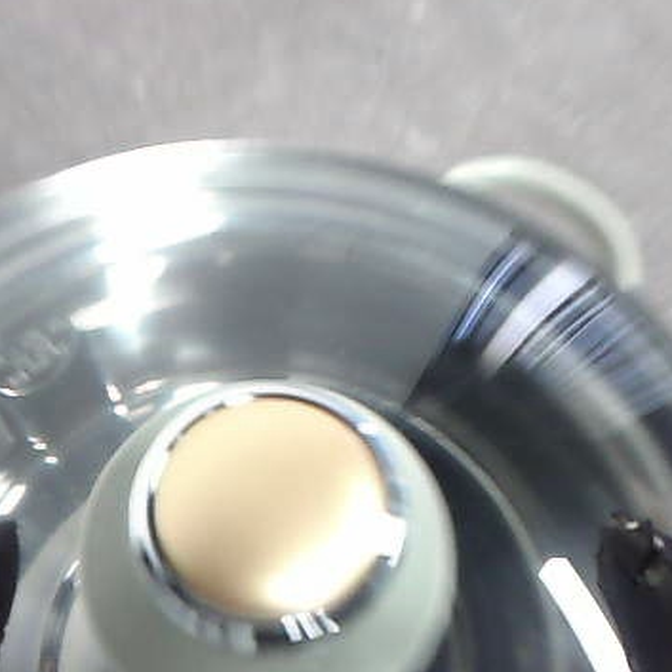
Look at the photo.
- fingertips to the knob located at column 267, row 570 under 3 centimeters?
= Yes
